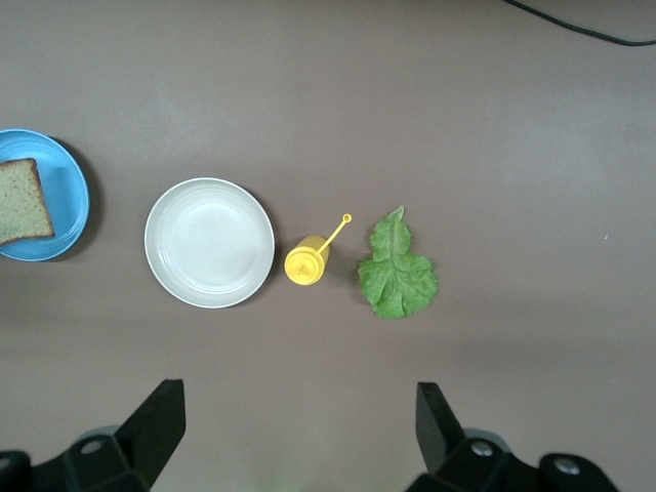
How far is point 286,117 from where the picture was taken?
0.59 metres

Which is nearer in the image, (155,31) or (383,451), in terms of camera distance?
(155,31)

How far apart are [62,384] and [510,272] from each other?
0.76 metres

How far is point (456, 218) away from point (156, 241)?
460 mm

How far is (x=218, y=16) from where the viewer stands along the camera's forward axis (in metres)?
0.57

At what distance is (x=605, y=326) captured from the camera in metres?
0.61

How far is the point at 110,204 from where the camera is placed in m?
0.62

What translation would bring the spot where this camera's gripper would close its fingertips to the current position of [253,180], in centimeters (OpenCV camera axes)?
(-10.6, -16.1, 43.9)

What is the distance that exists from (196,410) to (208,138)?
44.4 cm

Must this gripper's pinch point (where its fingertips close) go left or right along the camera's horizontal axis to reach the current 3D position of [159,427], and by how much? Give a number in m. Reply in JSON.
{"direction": "left", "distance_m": 0.044}

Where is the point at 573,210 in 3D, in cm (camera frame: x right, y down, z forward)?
(36.4, -5.5, 59.0)

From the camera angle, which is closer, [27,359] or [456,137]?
[456,137]

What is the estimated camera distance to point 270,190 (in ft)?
1.98

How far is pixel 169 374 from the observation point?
25.77 inches

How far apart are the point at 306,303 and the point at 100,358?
0.36 meters

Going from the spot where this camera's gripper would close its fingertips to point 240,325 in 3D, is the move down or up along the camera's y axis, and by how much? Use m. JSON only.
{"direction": "down", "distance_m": 0.065}

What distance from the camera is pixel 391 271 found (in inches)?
23.51

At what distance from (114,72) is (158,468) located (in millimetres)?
630

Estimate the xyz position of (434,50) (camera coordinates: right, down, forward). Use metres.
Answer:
(0.148, -0.283, 0.565)

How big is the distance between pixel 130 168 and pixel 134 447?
585 millimetres

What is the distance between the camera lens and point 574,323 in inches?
24.20

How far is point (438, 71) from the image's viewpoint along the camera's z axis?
0.57 metres

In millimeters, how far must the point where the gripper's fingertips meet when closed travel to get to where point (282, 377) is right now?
512

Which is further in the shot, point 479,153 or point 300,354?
point 300,354

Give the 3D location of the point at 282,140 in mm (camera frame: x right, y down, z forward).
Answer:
(-72, -160, 593)
